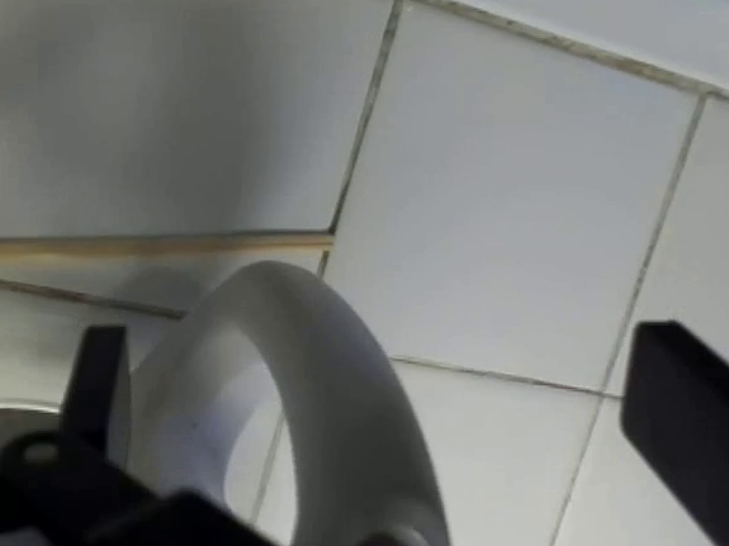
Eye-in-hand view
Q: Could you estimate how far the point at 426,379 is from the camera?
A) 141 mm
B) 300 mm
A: B) 300 mm
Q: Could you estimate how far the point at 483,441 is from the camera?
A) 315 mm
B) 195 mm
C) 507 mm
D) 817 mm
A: A) 315 mm
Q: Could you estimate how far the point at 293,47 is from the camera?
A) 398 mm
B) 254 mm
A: B) 254 mm
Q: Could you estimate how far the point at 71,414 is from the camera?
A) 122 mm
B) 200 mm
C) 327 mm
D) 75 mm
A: A) 122 mm
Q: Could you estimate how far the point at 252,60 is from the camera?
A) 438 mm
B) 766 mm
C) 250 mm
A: C) 250 mm
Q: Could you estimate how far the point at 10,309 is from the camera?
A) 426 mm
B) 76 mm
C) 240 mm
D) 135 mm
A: C) 240 mm
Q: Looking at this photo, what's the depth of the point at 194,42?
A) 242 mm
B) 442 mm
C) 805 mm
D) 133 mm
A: A) 242 mm
